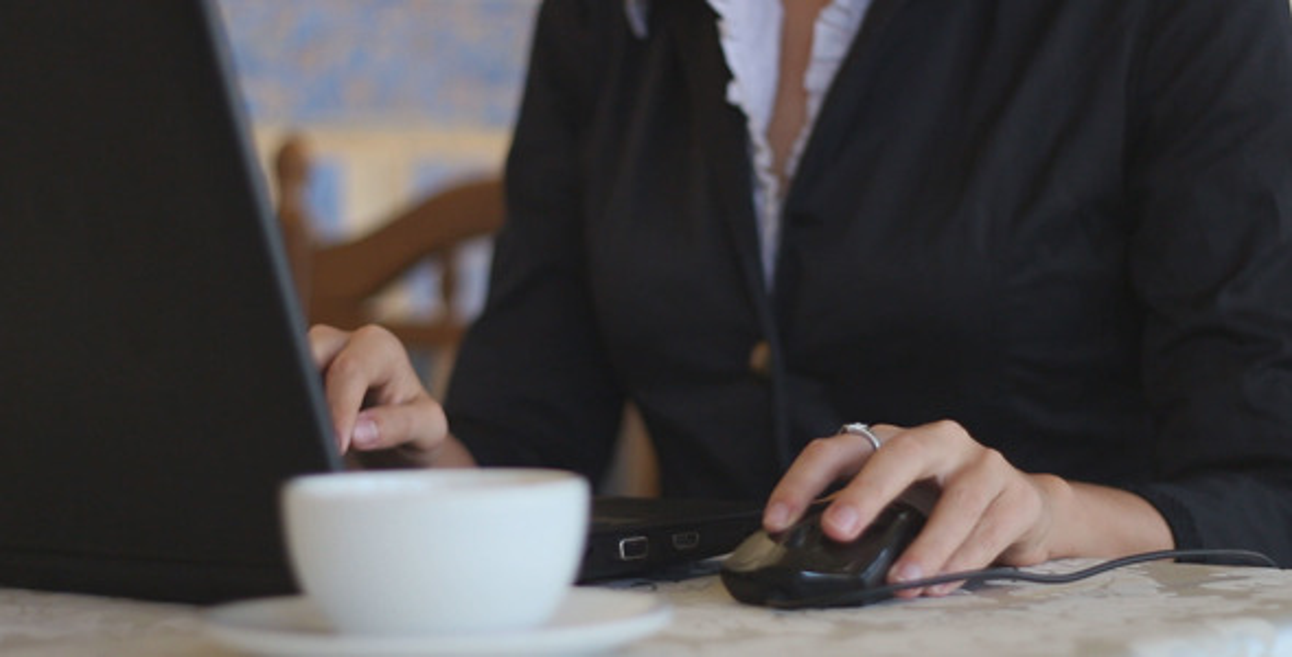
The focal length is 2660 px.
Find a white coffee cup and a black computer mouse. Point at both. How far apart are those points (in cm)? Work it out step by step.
White coffee cup: pixel (436, 548), depth ≈ 82.4 cm
Black computer mouse: pixel (820, 561), depth ≈ 102.6 cm
Gap across the image ≈ 13.4 cm
Depth gap = 102.6 - 82.4 = 20.2 cm
Distance = √(gap across the image² + depth gap²) = √(13.4² + 20.2²) = 24.2 cm
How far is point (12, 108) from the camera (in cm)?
94.5
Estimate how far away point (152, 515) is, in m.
0.97
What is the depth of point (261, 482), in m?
0.94
